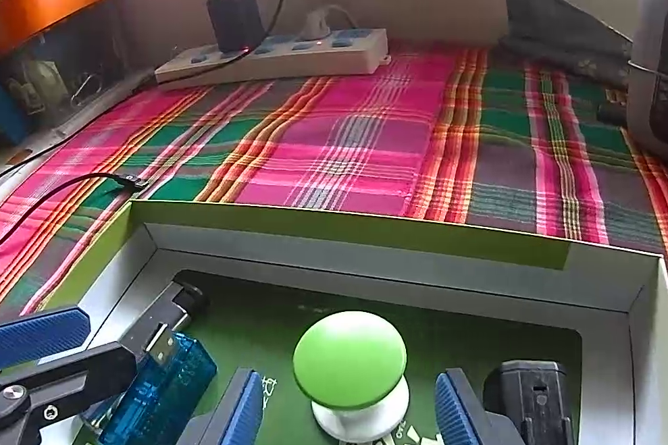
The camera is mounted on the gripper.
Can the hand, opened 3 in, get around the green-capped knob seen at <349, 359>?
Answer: Yes.
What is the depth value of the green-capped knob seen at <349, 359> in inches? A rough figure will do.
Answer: 5 in from the camera.
